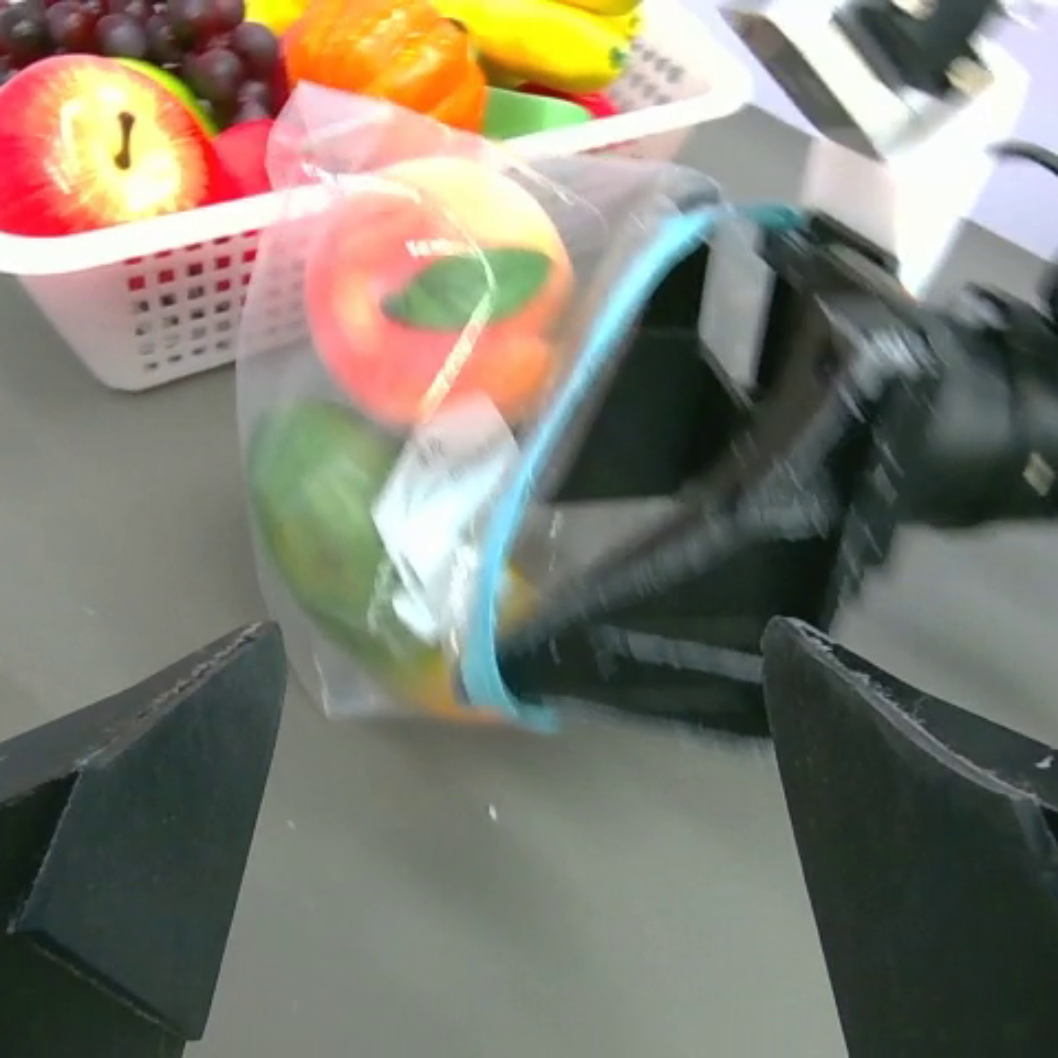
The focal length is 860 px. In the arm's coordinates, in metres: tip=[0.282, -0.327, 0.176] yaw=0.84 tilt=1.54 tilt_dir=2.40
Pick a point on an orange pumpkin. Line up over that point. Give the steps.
Orange pumpkin: at (386, 49)
Where the gripper would land: (448, 898)
Error right in the image ≈ -0.047 m
Error up in the image ≈ 0.253 m
Image right, in the arm's axes = (cos(yaw), sin(yaw)) = (cos(0.84), sin(0.84)) = (0.667, 0.745)
Image up, in the arm's axes = (-sin(yaw), cos(yaw)) = (-0.745, 0.667)
Move = error right × image right + error up × image up = -0.047 × (0.667, 0.745) + 0.253 × (-0.745, 0.667) = (-0.220, 0.134) m
Target = tip + move = (0.282, -0.327) + (-0.220, 0.134) = (0.062, -0.193) m
Length of the move = √((-0.220)² + 0.134²) = 0.258 m
Already lined up (within 0.02 m)? 0.258 ≥ 0.02, so no
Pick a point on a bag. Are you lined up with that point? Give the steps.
Bag: at (446, 265)
Where the gripper would land: (448, 898)
Error right in the image ≈ -0.018 m
Error up in the image ≈ 0.111 m
Image right, in the arm's axes = (cos(yaw), sin(yaw)) = (cos(0.84), sin(0.84)) = (0.667, 0.745)
Image up, in the arm's axes = (-sin(yaw), cos(yaw)) = (-0.745, 0.667)
Move = error right × image right + error up × image up = -0.018 × (0.667, 0.745) + 0.111 × (-0.745, 0.667) = (-0.095, 0.061) m
Target = tip + move = (0.282, -0.327) + (-0.095, 0.061) = (0.187, -0.266) m
Length of the move = √((-0.095)² + 0.061²) = 0.113 m
Lined up (within 0.02 m)? 0.113 ≥ 0.02, so no
